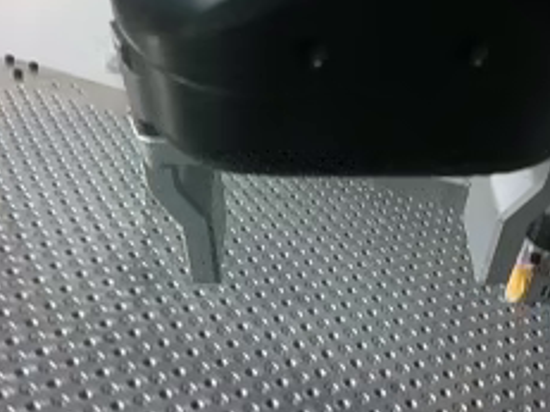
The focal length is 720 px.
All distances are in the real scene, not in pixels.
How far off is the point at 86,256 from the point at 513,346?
317 millimetres

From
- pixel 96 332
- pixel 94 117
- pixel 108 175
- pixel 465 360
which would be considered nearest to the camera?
pixel 96 332

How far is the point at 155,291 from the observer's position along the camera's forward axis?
0.509m

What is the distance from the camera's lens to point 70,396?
411 mm

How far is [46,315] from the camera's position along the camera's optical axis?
46.8 cm

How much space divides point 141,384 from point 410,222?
31.8 centimetres

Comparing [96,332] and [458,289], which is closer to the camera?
[96,332]

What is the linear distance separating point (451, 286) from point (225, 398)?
0.229 metres

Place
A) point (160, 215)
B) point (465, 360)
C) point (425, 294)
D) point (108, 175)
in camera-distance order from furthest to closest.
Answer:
point (108, 175) > point (160, 215) > point (425, 294) > point (465, 360)

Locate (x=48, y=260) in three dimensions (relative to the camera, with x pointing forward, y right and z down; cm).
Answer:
(52.0, -16.1, 3.9)

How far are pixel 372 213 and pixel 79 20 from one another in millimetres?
862

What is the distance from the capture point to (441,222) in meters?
0.666

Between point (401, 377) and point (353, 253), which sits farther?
point (353, 253)

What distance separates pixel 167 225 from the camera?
587mm

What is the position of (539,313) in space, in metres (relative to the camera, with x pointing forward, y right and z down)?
(0.561, 0.208, 0.084)

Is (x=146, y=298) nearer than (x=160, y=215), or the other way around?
(x=146, y=298)

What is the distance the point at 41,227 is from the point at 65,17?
87.5 cm

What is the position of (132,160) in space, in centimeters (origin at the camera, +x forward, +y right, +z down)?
(67.4, -13.2, -4.2)

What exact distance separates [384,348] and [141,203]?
243 mm

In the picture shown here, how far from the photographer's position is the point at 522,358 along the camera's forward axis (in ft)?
1.662

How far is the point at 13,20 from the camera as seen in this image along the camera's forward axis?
4.495ft

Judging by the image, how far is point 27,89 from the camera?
30.44 inches

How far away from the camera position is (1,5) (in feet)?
4.475
